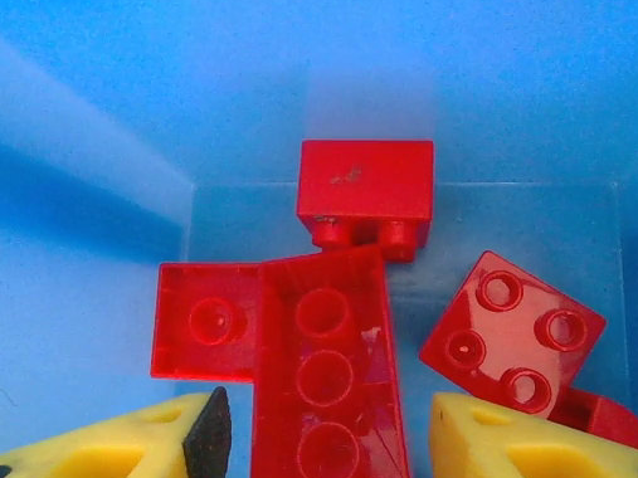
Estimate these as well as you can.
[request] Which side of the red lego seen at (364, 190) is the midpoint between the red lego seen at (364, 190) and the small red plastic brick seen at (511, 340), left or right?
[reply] Right
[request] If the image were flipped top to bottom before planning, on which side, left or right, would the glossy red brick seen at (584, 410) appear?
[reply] Right
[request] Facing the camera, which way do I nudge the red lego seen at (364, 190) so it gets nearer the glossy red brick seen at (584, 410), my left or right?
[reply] Left
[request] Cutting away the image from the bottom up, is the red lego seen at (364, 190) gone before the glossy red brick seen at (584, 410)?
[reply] No
